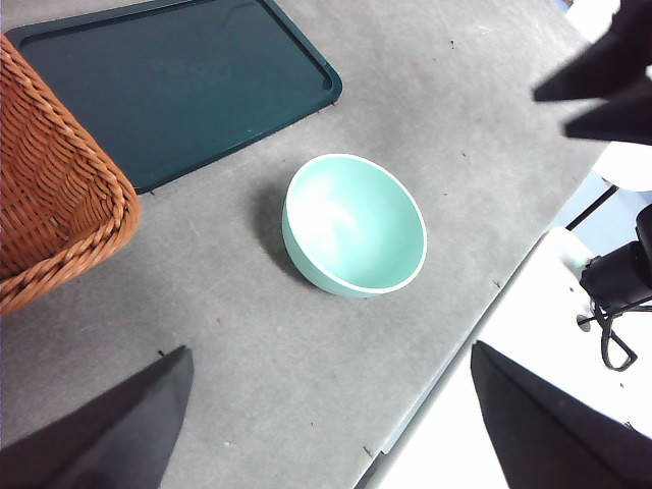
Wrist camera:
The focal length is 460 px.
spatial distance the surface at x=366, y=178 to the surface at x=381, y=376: 0.16 m.
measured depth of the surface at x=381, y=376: 0.37 m.
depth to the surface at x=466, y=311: 0.43 m.
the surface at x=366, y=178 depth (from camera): 0.40 m.
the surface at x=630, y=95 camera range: 0.18 m.
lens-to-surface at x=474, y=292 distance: 0.45 m.
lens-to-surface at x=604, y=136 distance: 0.18 m.
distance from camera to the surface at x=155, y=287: 0.32 m.
